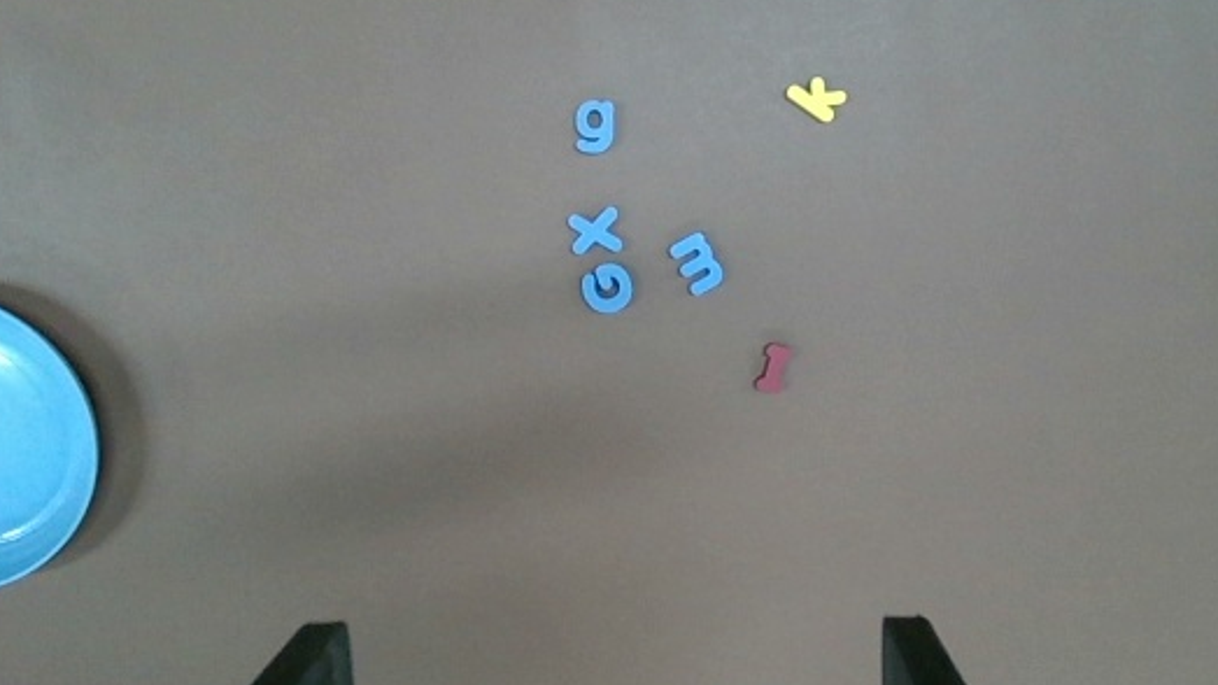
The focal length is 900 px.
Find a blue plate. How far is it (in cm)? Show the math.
Pixel: (12, 434)
Endpoints: (12, 315), (12, 581)
Apparent size = 581 - 315 = 266 px
Actual size ≈ 17.4 cm
Distance = focal length × actual size / apparent size = 900 × 17.4 / 266 = 58.9 cm
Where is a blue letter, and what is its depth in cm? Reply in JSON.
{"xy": [597, 136], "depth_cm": 56.2}
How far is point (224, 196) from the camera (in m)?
0.563
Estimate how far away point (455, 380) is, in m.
0.588
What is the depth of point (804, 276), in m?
0.586
